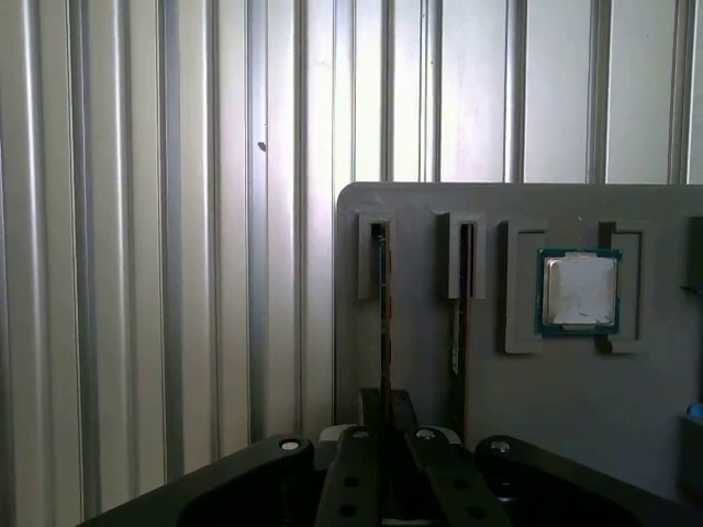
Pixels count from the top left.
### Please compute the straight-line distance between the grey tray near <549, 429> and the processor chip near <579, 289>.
Approximately 67 mm

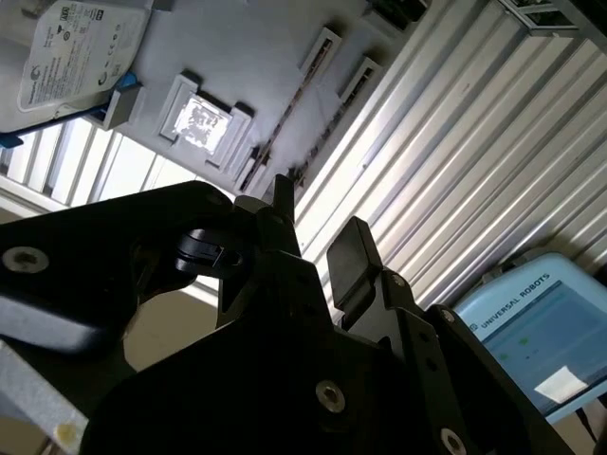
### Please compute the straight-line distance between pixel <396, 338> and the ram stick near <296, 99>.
Approximately 247 mm

